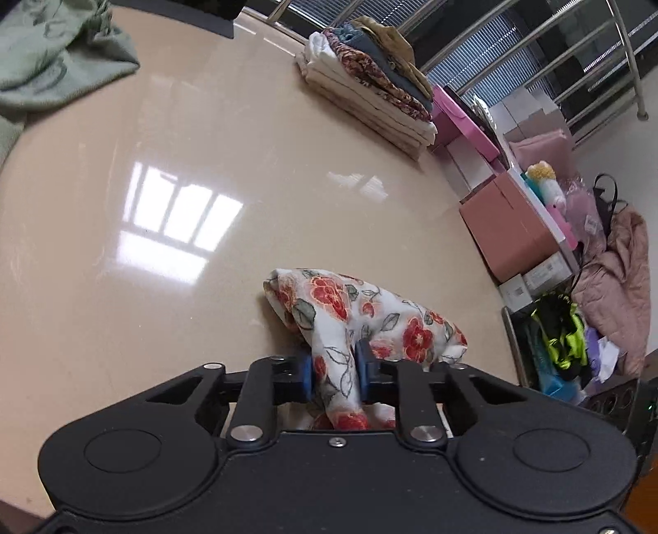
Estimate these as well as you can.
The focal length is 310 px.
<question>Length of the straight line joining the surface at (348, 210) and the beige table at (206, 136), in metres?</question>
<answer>0.141 metres</answer>
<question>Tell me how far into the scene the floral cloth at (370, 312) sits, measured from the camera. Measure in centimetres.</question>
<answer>16.3 centimetres</answer>
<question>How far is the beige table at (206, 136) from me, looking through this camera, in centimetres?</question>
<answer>20.2 centimetres</answer>
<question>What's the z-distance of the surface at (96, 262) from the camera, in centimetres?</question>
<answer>10.9 centimetres</answer>
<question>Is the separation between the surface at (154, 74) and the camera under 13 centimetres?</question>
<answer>no</answer>
